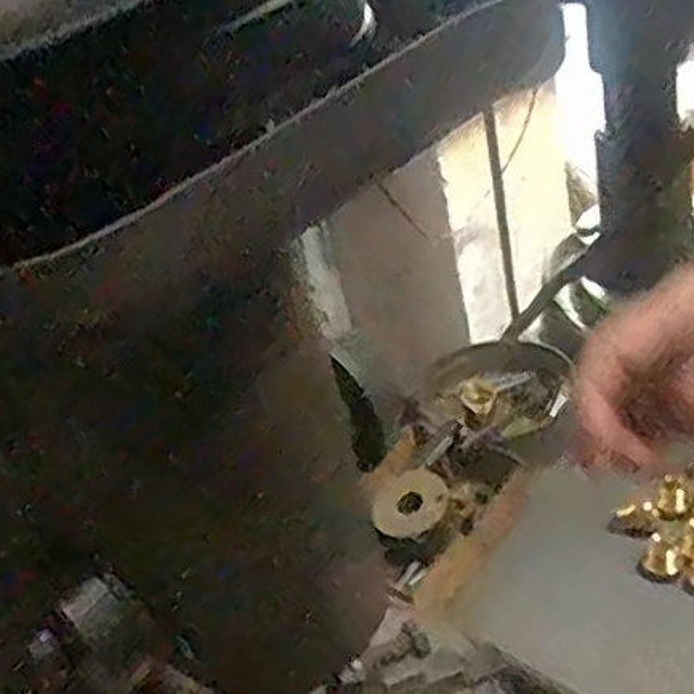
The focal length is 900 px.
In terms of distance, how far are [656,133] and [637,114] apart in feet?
0.113

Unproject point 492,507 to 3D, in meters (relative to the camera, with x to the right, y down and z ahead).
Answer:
(0.129, 0.142, 0.794)

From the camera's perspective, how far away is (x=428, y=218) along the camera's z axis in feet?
4.528

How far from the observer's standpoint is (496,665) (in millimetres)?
490

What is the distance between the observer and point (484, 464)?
0.795m

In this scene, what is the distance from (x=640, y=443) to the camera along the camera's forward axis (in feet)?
1.207

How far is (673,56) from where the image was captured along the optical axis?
85.2 centimetres

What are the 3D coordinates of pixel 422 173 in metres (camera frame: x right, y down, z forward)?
(0.111, -0.253, 1.330)

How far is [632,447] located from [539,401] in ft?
1.687

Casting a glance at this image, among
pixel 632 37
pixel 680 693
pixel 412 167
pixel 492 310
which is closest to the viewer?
pixel 680 693

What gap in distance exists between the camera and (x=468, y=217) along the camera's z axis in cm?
137.2

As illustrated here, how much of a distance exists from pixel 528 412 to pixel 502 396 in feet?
0.113

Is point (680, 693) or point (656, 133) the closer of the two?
point (680, 693)

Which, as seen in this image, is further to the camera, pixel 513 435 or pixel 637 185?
pixel 637 185

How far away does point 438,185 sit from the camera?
52.73 inches

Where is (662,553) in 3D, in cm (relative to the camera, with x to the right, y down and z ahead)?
(24.4, 16.0, 69.1)

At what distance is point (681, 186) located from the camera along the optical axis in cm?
95.4

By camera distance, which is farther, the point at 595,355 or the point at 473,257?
the point at 473,257

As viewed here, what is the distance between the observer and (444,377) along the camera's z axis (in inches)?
37.17

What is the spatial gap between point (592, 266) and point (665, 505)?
0.377m

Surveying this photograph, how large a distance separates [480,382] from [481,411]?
0.037 m

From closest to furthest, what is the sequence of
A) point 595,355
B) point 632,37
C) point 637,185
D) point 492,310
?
point 595,355 < point 632,37 < point 637,185 < point 492,310

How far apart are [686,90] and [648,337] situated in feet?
2.172
